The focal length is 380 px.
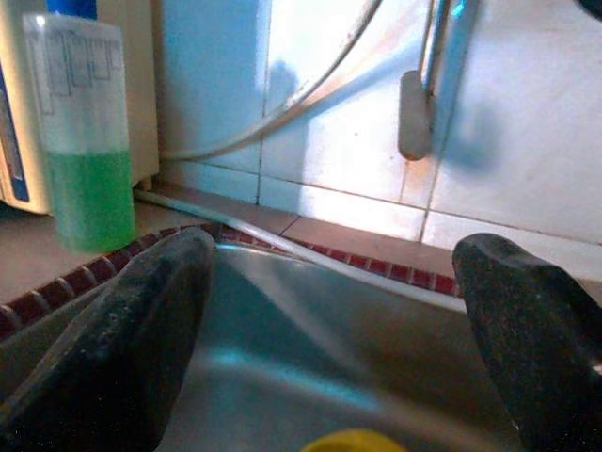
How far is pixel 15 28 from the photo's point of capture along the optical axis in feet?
0.879

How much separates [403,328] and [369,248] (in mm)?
85

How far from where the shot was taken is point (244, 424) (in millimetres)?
351

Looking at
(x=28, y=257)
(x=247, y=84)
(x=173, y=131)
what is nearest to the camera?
(x=28, y=257)

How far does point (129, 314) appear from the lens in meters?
0.061

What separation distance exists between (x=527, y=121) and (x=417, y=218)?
0.439ft

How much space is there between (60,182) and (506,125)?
1.254ft

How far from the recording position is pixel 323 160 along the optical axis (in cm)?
41.3

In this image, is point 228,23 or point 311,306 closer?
point 311,306

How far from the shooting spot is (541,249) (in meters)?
0.367

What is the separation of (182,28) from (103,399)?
1.478ft

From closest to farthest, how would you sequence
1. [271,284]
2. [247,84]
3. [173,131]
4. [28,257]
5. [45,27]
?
[45,27] < [28,257] < [271,284] < [247,84] < [173,131]

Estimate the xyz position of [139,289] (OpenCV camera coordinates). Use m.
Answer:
(-0.029, 0.012, 0.066)

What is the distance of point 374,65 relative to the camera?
362mm

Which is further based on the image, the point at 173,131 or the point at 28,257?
the point at 173,131

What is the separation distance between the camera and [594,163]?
1.086ft

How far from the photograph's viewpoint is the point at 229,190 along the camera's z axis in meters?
0.465

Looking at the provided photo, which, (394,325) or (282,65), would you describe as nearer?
(394,325)

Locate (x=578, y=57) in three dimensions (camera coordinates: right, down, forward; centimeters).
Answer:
(22.8, -13.4, 31.0)

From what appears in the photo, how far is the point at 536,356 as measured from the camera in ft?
0.221

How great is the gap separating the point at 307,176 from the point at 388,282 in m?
0.160

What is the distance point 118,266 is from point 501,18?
38.5 centimetres

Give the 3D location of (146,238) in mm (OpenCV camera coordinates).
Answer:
(-145, 17, 347)
